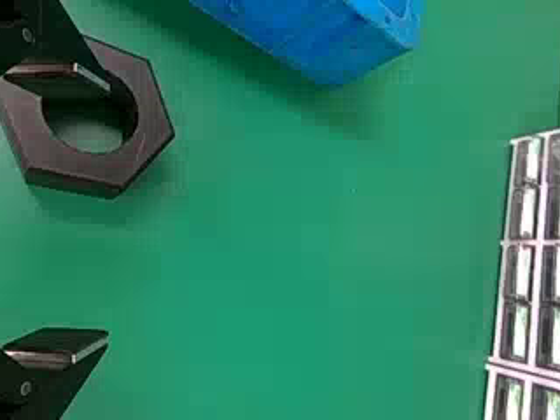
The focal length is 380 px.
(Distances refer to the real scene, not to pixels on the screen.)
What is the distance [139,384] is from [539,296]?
1.553ft

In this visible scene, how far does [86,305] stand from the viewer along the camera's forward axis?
24.9 cm

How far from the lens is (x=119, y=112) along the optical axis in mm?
262

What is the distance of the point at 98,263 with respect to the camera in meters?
0.256

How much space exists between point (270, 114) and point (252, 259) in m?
0.131

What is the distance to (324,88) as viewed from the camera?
0.380 meters

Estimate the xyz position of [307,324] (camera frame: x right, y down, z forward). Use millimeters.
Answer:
(25, 105, 344)

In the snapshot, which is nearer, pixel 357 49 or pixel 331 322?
pixel 357 49

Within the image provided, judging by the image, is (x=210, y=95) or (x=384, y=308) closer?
(x=210, y=95)

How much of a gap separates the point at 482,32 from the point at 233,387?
0.584 m

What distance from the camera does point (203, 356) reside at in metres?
0.289

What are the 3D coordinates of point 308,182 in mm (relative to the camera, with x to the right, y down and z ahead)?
(27, -26, 360)

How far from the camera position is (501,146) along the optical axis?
55.7 centimetres

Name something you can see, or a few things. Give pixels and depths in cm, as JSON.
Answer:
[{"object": "nut", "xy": [146, 132], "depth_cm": 22.7}]

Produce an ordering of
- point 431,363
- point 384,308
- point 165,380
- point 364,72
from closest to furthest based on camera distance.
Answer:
point 165,380 < point 364,72 < point 384,308 < point 431,363

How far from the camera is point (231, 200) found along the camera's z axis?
0.314 meters

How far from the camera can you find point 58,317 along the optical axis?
0.240 meters

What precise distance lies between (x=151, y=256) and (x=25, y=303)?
8.1 centimetres
